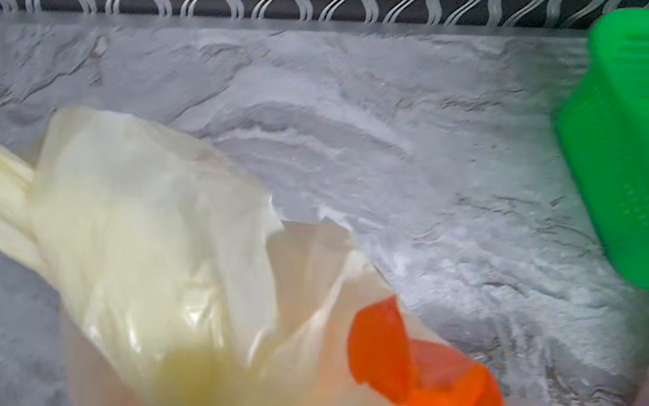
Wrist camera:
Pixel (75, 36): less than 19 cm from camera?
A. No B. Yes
A
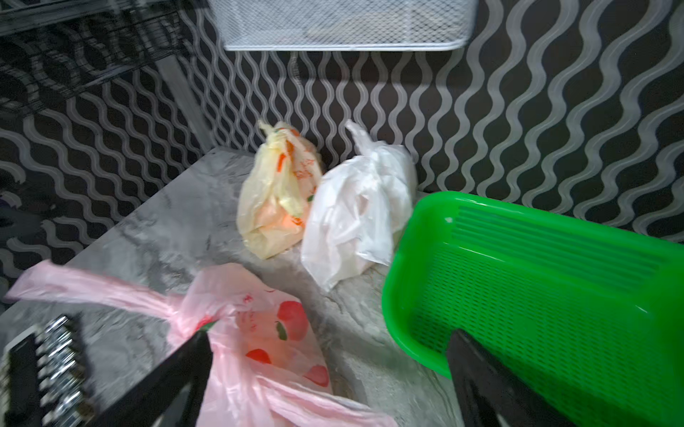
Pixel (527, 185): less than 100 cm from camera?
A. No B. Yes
B
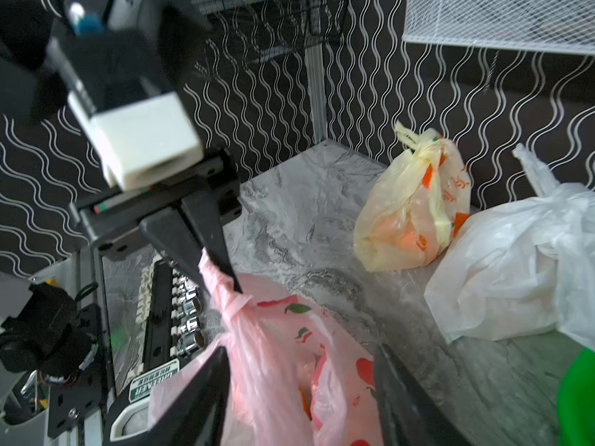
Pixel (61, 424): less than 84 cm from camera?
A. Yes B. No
A
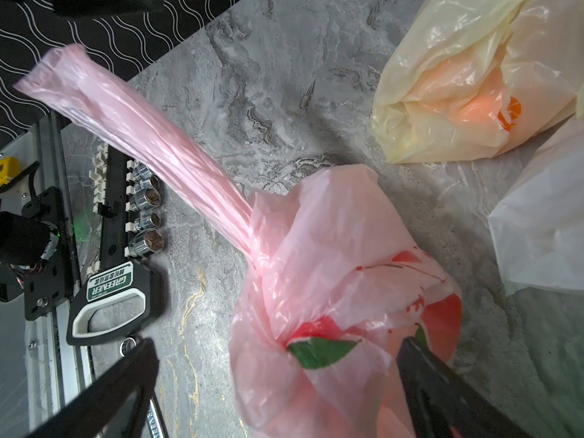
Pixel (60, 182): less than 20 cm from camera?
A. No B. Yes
A
